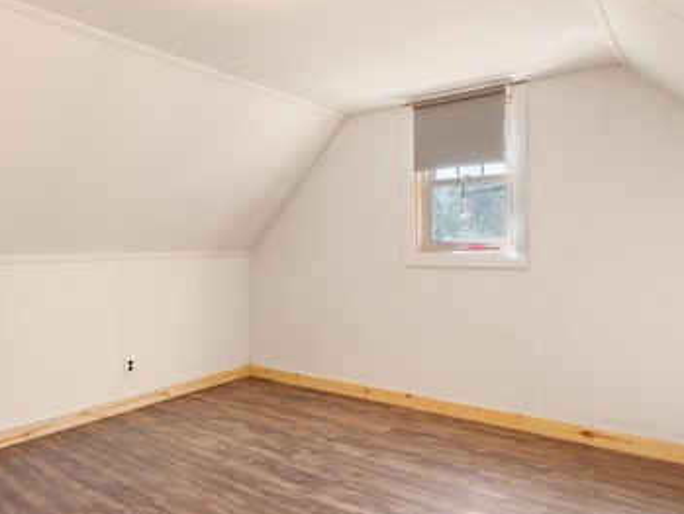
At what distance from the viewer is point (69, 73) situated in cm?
255

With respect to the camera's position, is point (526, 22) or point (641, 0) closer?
point (641, 0)

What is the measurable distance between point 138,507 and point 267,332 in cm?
239

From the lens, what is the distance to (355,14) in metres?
2.30

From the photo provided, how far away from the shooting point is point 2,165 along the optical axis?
2723 mm

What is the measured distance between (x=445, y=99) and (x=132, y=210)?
2355mm

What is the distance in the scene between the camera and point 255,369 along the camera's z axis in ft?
15.7

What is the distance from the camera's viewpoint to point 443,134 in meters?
3.54

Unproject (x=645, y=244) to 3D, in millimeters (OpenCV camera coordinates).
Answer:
(1766, -75, 2796)

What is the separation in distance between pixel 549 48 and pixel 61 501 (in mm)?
3401

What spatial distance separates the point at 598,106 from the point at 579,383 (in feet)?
5.57

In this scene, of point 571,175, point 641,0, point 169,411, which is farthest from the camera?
point 169,411

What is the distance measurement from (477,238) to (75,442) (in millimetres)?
2973

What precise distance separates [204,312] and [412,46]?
2889mm

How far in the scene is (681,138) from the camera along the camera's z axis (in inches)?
106

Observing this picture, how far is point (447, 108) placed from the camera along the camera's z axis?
3.52m

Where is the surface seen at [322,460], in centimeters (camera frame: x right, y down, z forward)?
(-10, 116, 283)

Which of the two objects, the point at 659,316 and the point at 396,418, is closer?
the point at 659,316

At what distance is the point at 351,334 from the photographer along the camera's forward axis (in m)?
4.10

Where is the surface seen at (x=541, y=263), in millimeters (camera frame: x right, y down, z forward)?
(1307, 43, 3161)

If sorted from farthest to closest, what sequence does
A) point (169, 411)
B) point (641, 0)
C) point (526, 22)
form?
point (169, 411)
point (526, 22)
point (641, 0)

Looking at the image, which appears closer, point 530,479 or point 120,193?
point 530,479

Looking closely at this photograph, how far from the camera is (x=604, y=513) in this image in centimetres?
219
